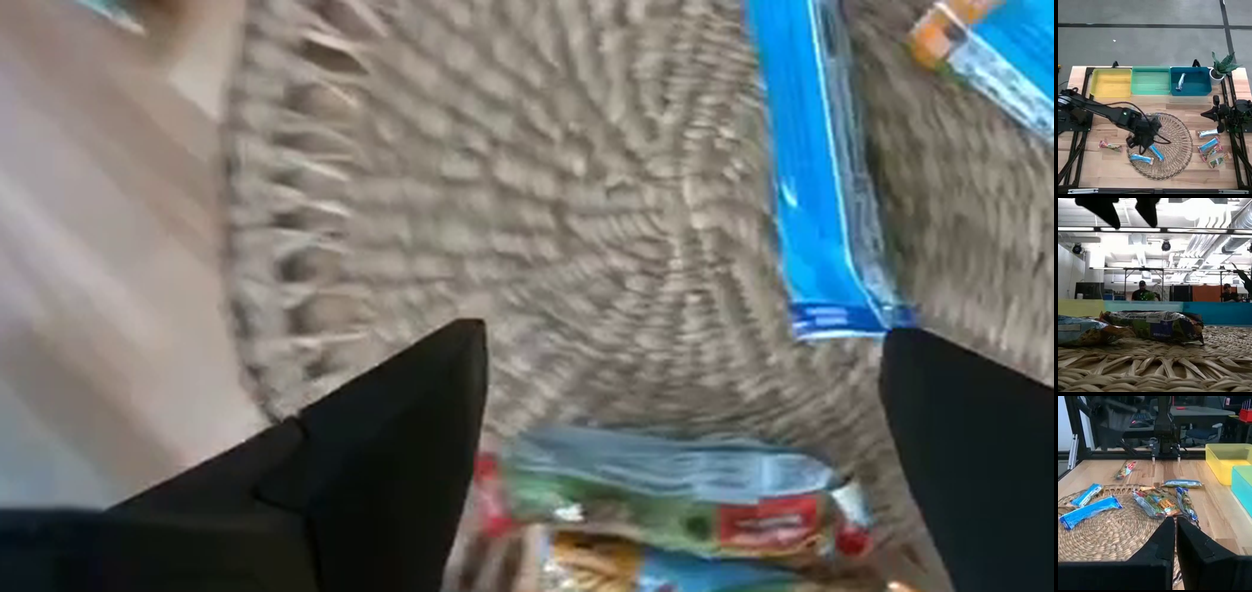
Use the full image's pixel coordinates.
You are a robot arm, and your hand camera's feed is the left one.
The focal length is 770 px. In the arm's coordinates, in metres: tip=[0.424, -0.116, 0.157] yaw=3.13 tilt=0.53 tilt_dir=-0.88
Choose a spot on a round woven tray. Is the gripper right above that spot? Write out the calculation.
Round woven tray: at (554, 173)
Spot straight below the gripper: (824, 314)
Gap right in the image ≈ -0.089 m
Gap up in the image ≈ 0.047 m
Image right, in the arm's axes = (cos(yaw), sin(yaw)) = (cos(3.13), sin(3.13)) = (-1.000, 0.012)
Image up, in the arm's axes = (-sin(yaw), cos(yaw)) = (-0.012, -1.000)
Move = gap right × image right + gap up × image up = -0.089 × (-1.000, 0.012) + 0.047 × (-0.012, -1.000) = (0.088, -0.048) m
New position = tip + move = (0.424, -0.116) + (0.088, -0.048) = (0.512, -0.164) m
Length of the move = √(0.088² + (-0.048)²) = 0.100 m
Lined up (within 0.02 m)? 0.100 ≥ 0.02, so no
